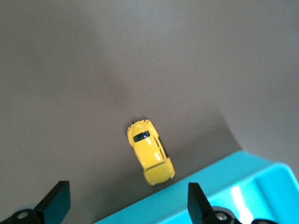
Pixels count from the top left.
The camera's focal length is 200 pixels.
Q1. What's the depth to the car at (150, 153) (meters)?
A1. Maybe 0.31 m.

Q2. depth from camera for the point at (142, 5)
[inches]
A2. 12 in.

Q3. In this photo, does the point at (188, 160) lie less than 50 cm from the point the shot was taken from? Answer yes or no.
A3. Yes.

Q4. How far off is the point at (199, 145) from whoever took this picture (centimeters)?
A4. It's about 33 cm away.

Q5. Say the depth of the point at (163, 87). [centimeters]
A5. Depth: 33 cm.

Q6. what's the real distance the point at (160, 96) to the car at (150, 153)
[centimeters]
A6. Somewhere around 9 cm.

